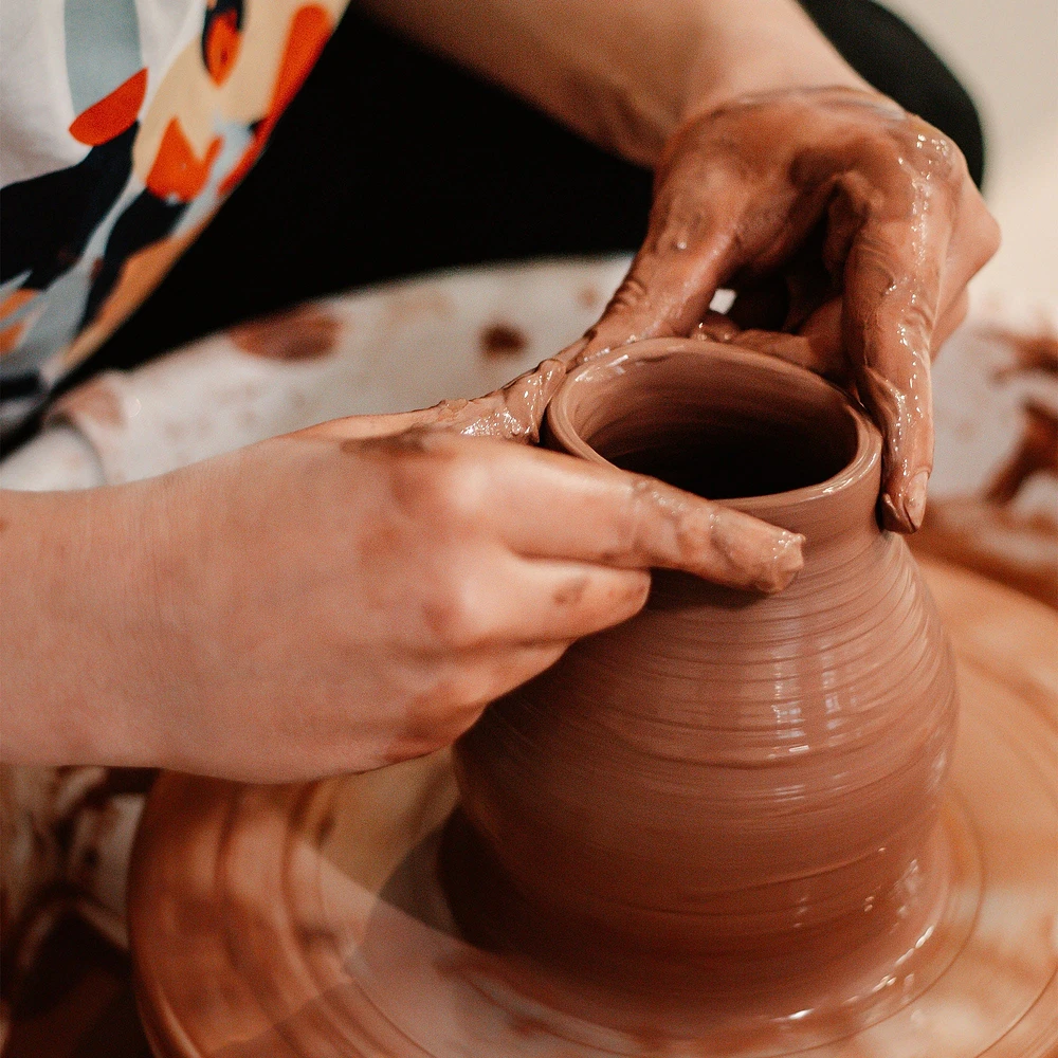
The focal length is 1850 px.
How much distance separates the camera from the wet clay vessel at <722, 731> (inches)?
Around 17.8in
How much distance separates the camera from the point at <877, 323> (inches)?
Around 19.7in
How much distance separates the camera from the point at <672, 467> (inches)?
Around 20.1in
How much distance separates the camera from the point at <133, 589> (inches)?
Around 17.4in
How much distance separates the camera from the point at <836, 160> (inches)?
Around 21.8in
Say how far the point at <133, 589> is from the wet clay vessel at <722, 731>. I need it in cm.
Around 14.7cm
